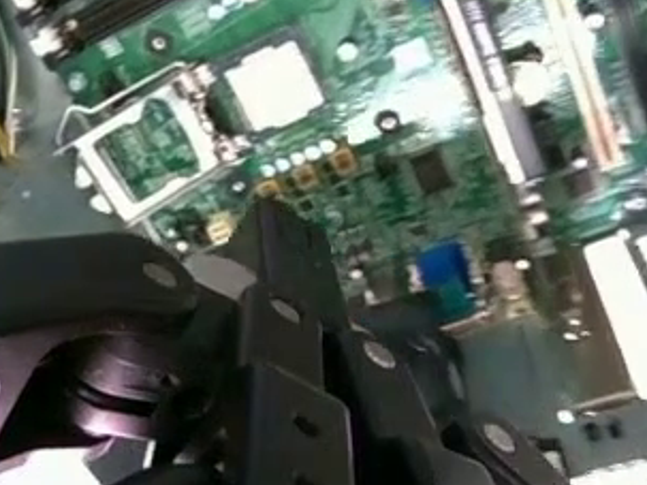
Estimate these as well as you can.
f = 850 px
The spot at pixel [300, 30] — depth? (Unit: centimeters) Around 36.2 cm
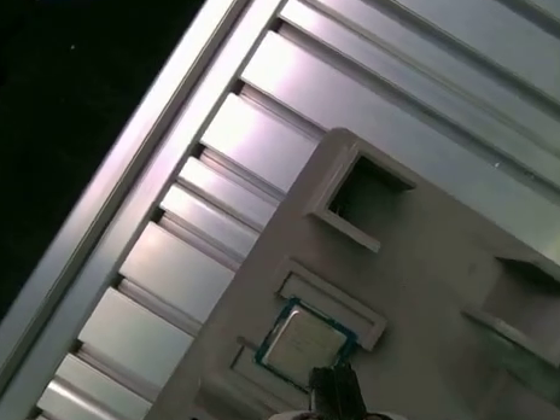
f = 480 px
The spot at pixel [141, 105] — depth? (Unit: centimeters) Around 25.2 cm
